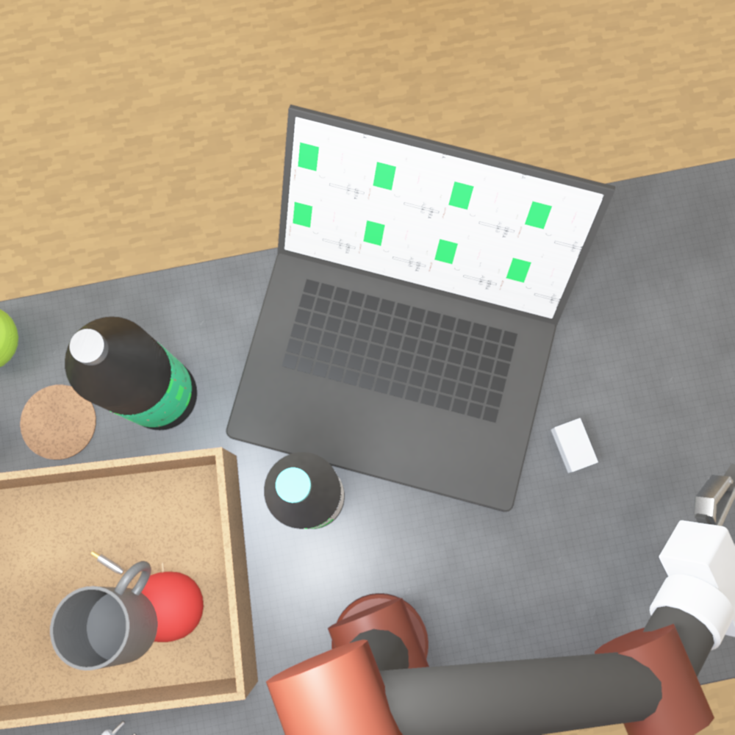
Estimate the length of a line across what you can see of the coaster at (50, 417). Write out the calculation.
Actual size ≈ 9.0 cm
Edge pixels: (28, 400), (85, 446)
Size in the image = √((85 − 28)² + (446 − 400)²) = 73 px
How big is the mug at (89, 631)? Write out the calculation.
Actual size ≈ 11.1 cm
Edge pixels: (53, 648), (152, 604)
Size in the image = √((152 − 53)² + (648 − 604)²) = 108 px
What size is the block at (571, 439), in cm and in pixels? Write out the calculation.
Actual size ≈ 5.4 cm
Edge pixels: (565, 423), (582, 467)
Size in the image = √((582 − 565)² + (467 − 423)²) = 47 px
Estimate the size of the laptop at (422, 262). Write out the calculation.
Actual size ≈ 39.1 cm
Edge pixels: (369, 475), (452, 145)
Size in the image = √((452 − 369)² + (475 − 145)²) = 340 px
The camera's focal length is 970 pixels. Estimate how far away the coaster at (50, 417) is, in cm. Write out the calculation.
Distance from the camera = focal length × actual size / size in the image = 970 × 9.0 / 73 = 119.6 cm
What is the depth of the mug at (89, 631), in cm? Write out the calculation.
Distance from the camera = focal length × actual size / size in the image = 970 × 11.1 / 108 = 99.7 cm
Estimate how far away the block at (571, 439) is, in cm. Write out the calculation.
Distance from the camera = focal length × actual size / size in the image = 970 × 5.4 / 47 = 111.4 cm
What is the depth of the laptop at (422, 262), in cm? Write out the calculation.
Distance from the camera = focal length × actual size / size in the image = 970 × 39.1 / 340 = 111.5 cm
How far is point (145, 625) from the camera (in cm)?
99.9
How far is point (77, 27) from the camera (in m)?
2.230
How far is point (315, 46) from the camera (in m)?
2.221
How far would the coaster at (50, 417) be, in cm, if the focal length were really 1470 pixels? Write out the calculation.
Distance from the camera = focal length × actual size / size in the image = 1470 × 9.0 / 73 = 181.2 cm
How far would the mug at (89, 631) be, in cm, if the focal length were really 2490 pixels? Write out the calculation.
Distance from the camera = focal length × actual size / size in the image = 2490 × 11.1 / 108 = 255.9 cm
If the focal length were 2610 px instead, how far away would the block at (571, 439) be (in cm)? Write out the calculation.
Distance from the camera = focal length × actual size / size in the image = 2610 × 5.4 / 47 = 299.9 cm
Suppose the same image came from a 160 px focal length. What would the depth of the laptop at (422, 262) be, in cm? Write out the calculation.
Distance from the camera = focal length × actual size / size in the image = 160 × 39.1 / 340 = 18.4 cm
